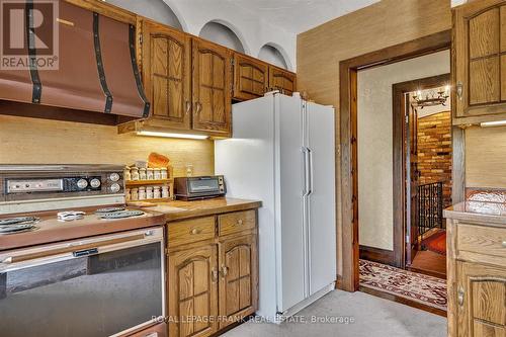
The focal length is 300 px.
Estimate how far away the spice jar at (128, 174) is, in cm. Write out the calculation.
Edges: (127, 165), (127, 180)
Actual size ~ 11.8 cm
Apparent size = 180 - 165 = 15 px
Depth = focal length * actual size / apparent size = 300 * 11.8 / 15 = 236.0 cm
